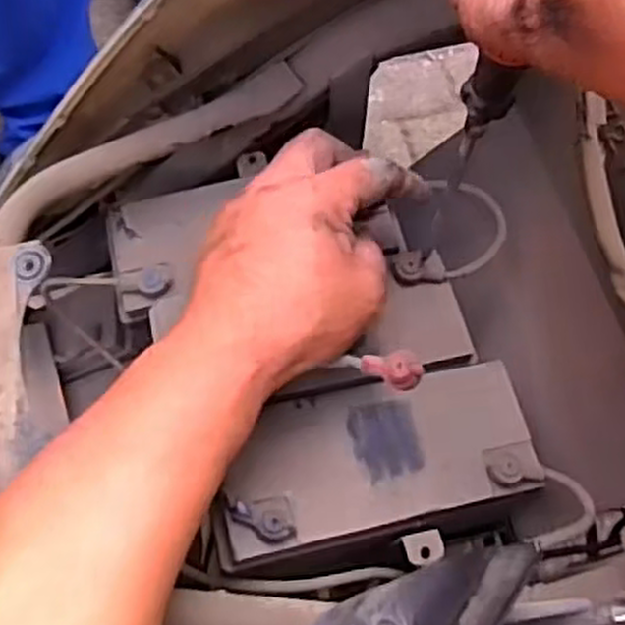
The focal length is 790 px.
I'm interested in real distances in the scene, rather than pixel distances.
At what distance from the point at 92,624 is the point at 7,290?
6.89 inches

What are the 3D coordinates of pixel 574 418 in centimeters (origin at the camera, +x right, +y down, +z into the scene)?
(15.5, 6.0, 47.0)

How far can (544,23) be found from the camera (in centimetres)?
21.7

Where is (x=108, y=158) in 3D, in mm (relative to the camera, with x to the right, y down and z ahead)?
(-115, -88, 438)

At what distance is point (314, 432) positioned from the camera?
0.421 metres

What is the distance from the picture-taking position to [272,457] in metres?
0.410

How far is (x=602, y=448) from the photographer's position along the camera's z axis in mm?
455

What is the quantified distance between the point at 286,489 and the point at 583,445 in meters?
0.180

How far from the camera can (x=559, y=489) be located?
16.84 inches

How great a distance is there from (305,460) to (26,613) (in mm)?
165

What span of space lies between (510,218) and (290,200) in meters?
0.191

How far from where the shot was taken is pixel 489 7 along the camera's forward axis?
23.9cm

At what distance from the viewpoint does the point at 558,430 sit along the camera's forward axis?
0.474 meters

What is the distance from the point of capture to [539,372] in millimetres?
488

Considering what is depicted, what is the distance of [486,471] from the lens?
42.4cm

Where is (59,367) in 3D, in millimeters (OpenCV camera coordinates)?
(-188, 39, 596)

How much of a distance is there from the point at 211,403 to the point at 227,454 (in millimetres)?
23
